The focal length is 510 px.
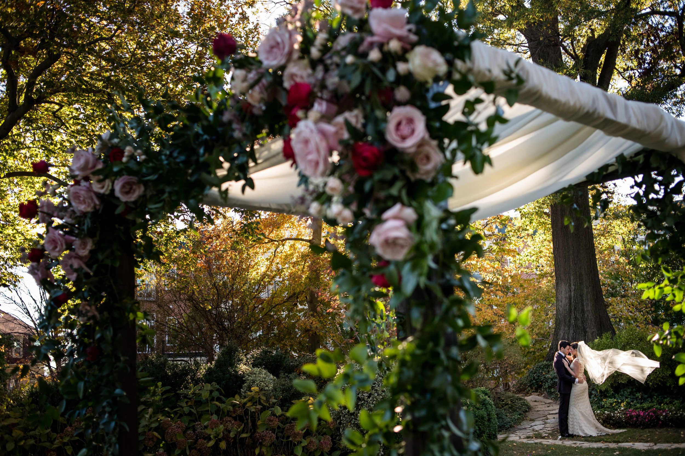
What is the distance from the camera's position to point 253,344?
10.9 meters

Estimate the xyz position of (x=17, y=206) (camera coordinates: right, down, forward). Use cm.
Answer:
(-628, -42, 993)

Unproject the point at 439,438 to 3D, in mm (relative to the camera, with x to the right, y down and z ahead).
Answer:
(288, 624, 1521)

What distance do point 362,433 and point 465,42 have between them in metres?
5.20

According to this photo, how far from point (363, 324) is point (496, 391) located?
30.8 feet

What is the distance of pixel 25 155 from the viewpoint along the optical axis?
9367 millimetres

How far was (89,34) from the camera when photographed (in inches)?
268

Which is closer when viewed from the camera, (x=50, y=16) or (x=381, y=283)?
(x=381, y=283)

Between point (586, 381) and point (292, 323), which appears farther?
point (292, 323)

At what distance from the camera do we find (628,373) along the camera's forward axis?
23.9 feet

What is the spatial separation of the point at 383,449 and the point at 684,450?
3.51 m

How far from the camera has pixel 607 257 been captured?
15133mm

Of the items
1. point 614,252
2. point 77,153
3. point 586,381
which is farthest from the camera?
point 614,252

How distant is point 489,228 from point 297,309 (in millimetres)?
5435

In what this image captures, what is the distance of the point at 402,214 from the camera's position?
4.64 feet

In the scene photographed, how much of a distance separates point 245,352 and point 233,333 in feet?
2.07

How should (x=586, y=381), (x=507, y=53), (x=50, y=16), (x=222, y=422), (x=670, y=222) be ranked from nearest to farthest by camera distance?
(x=507, y=53) < (x=670, y=222) < (x=222, y=422) < (x=50, y=16) < (x=586, y=381)

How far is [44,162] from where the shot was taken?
257cm

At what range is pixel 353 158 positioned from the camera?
1.55m

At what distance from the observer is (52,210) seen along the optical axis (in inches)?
98.5

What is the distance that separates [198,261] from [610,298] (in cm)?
1008

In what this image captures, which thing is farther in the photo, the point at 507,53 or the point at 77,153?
the point at 77,153

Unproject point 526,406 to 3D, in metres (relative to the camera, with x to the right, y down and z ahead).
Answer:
(3.51, 3.40, 9.78)
